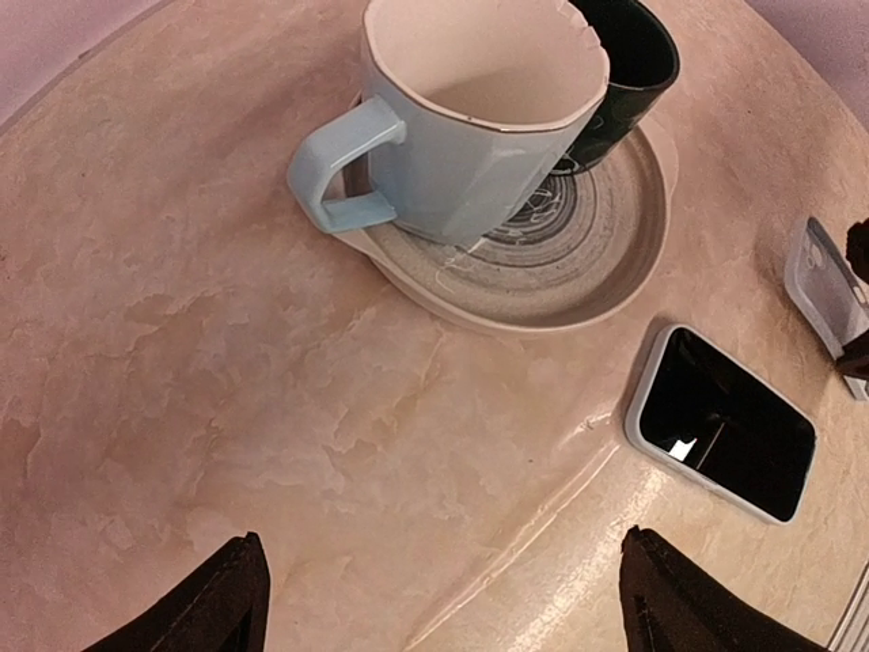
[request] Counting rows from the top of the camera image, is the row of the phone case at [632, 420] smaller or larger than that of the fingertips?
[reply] smaller
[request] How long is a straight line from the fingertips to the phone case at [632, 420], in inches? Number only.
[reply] 6.8
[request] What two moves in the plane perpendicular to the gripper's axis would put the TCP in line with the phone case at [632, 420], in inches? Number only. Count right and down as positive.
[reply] [4.0, 2.4]
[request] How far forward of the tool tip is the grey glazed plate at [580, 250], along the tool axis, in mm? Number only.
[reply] 177
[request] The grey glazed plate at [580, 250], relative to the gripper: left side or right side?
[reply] right
